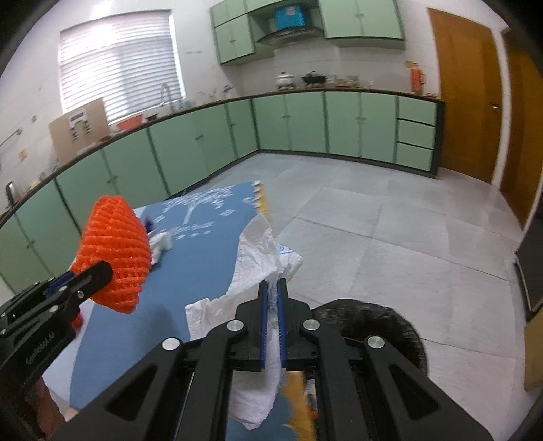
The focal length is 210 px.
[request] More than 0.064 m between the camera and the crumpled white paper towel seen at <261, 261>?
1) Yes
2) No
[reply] 1
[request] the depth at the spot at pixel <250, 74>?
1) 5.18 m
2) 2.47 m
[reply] 2
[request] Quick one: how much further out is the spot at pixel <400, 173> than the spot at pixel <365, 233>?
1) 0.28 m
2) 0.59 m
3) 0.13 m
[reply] 2
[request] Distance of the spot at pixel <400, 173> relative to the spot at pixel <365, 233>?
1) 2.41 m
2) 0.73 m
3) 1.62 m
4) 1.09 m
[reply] 4
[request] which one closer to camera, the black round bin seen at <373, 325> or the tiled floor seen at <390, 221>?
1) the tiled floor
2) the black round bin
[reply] 2
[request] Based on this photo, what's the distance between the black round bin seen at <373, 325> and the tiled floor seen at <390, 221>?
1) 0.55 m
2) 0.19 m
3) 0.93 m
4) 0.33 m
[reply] 3
